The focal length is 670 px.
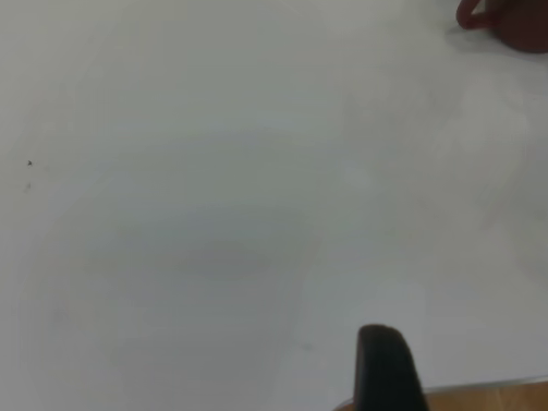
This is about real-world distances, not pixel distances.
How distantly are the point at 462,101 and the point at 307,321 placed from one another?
237mm

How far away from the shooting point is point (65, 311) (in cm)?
47.9

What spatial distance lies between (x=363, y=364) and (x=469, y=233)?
0.43 m

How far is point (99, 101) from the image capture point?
1.854 feet

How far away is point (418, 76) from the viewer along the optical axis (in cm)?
58.3

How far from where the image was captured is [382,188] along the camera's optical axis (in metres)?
0.53

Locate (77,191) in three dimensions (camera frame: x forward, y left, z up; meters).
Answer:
(0.525, 0.154, 0.011)

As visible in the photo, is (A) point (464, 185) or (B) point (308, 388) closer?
(B) point (308, 388)

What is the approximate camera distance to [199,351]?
467 millimetres

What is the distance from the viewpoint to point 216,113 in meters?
0.56

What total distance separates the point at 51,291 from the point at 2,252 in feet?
0.17

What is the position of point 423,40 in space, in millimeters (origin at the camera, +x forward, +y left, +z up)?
(602, -132, 146)

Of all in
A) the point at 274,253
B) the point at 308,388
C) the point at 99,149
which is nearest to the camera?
the point at 308,388

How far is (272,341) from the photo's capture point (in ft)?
1.55

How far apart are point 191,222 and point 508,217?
0.803ft

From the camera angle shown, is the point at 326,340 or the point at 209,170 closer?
the point at 326,340

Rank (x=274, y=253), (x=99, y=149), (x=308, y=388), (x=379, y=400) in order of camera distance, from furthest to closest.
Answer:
(x=99, y=149) → (x=274, y=253) → (x=308, y=388) → (x=379, y=400)

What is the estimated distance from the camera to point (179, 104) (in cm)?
56.5

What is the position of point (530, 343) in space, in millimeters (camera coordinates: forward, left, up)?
(474, -180, -98)

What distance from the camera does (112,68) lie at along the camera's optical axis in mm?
581

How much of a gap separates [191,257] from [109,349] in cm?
8.8

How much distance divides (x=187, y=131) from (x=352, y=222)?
0.513 ft

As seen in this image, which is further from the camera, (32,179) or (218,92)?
(218,92)
